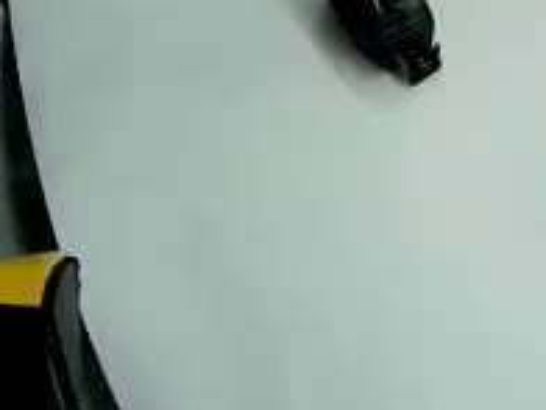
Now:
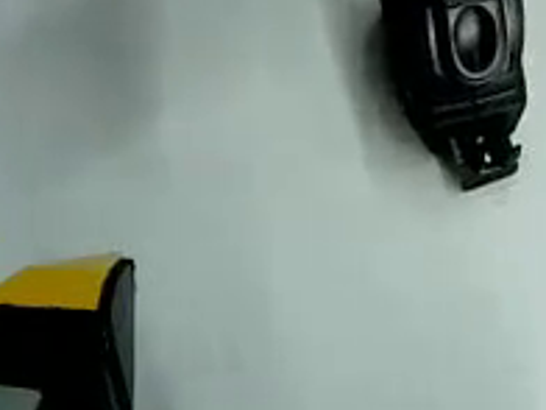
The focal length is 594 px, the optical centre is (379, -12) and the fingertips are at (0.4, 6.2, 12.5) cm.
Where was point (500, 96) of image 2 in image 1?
[417, 17]
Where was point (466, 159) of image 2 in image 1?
[408, 64]
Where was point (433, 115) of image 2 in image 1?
[379, 41]
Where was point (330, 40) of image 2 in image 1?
[297, 24]
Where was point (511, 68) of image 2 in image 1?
out of view
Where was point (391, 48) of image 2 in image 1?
[341, 14]
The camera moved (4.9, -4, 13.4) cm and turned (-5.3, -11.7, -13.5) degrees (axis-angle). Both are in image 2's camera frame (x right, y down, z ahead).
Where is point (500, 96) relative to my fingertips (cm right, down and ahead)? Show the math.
Same point in image 1: (417, 17)
Lens distortion: small
Corrected for the turn = (417, 17) rotated by (5.3, 11.7, 13.5) degrees = (539, -15)
Parallax in y = -15 − 96 = -111 px
Pixels from centre = -15 − (-12) = -3 px
Depth = (focal length × move down − pixels from centre × move ahead) / parallax = (594 × (-4) − (-3) × 13.4) / (-111) = (-2376 − (-40.2)) / (-111) = -2335.8 / (-111) = 21.0 cm
Right of the camera = (x − centre x) × depth / focal length = (500 − 379) × 21.0 / 594 = 4.3 cm
Down from the camera = (y − centre y) × depth / focal length = (96 − (-12)) × 21.0 / 594 = 3.8 cm
From the fingertips = (right, down, depth) − fingertips = (4.3, 3.8, 21.0) − (0.4, 6.2, 12.5) = (3.9, -2.4, 8.5) cm
Would the fingertips close on that exact spot? no
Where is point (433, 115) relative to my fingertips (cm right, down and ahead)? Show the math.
Same point in image 1: (379, 41)
Lens distortion: small
Corrected for the turn = (379, 41) rotated by (5.3, 11.7, 13.5) degrees = (495, 0)
Parallax in y = 0 − 115 = -115 px
Pixels from centre = 0 − (-12) = 12 px
Depth = (focal length × move down − pixels from centre × move ahead) / parallax = (594 × (-4) − 12 × 13.4) / (-115) = (-2376 − 160.8) / (-115) = -2536.8 / (-115) = 22.1 cm
Right of the camera = (x − centre x) × depth / focal length = (433 − 379) × 22.1 / 594 = 2.0 cm
Down from the camera = (y − centre y) × depth / focal length = (115 − (-12)) × 22.1 / 594 = 4.7 cm
From the fingertips = (right, down, depth) − fingertips = (2.0, 4.7, 22.1) − (0.4, 6.2, 12.5) = (1.6, -1.5, 9.6) cm
Would the fingertips close on that exact spot? no
